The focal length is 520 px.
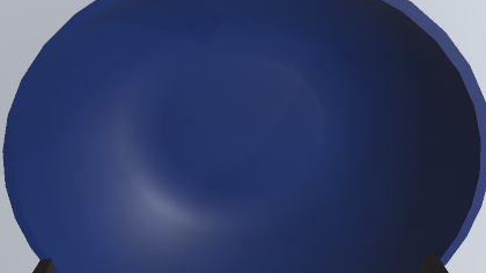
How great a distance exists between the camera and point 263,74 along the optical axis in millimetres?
175

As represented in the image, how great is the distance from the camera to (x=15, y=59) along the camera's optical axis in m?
0.174

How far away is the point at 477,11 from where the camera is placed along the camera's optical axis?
6.71 inches

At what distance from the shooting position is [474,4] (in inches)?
6.66

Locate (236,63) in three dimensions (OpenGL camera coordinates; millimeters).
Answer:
(-2, 24, -173)

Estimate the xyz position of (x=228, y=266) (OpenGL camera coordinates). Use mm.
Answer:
(-6, -50, -203)

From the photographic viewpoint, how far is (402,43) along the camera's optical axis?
14.6 cm

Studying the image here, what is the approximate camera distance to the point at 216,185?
0.655 ft

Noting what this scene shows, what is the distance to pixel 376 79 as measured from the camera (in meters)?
0.167

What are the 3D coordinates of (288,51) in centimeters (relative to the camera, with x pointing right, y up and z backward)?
(1.5, 2.8, -17.1)

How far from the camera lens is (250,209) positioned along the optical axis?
206mm

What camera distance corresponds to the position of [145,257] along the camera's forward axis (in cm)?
19.4
